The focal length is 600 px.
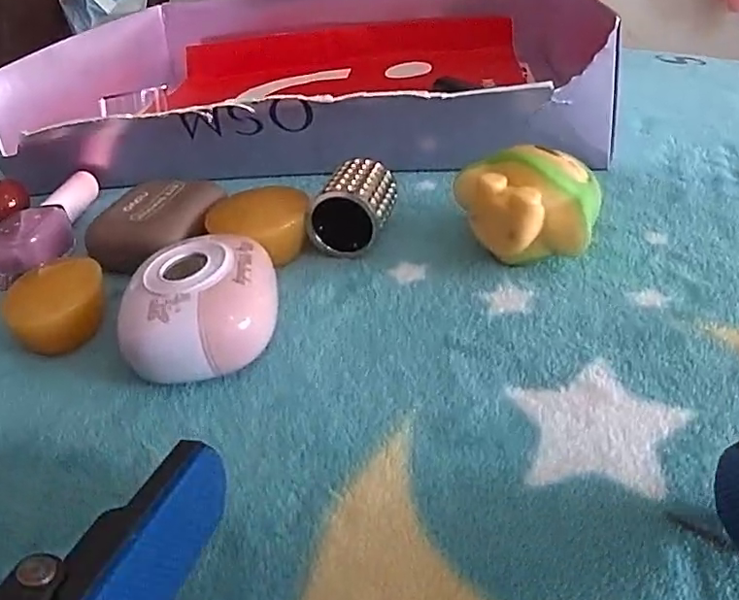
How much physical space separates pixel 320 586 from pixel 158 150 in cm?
20.8

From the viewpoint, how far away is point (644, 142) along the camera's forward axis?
10.23 inches

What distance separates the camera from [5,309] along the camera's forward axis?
165 mm

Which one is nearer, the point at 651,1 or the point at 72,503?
the point at 72,503

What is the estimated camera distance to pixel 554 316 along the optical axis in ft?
0.524

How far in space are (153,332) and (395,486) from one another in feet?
0.227

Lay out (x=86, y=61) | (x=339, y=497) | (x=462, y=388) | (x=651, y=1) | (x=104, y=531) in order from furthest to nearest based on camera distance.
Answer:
(x=651, y=1)
(x=86, y=61)
(x=462, y=388)
(x=339, y=497)
(x=104, y=531)

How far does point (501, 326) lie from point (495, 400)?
2.9cm

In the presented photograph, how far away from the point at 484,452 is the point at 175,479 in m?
0.065

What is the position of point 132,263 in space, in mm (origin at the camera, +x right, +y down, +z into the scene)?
(-84, -12, 198)

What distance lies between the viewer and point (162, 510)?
0.294ft

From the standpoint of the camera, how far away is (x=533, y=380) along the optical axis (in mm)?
141

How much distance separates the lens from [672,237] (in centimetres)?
18.6

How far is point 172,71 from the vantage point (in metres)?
0.446

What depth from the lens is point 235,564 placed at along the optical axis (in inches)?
4.25

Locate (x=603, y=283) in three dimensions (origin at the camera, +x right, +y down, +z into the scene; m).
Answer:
(0.070, -0.005, 0.169)

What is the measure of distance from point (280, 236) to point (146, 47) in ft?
1.037

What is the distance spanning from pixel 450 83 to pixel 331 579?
25.8 centimetres

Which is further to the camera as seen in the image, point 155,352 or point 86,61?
point 86,61

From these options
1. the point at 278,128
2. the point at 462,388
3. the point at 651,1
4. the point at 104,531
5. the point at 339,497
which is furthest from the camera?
the point at 651,1

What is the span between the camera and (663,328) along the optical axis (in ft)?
0.488

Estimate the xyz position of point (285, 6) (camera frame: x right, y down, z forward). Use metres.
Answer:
(-0.070, -0.218, 0.406)

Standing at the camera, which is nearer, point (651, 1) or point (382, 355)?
point (382, 355)
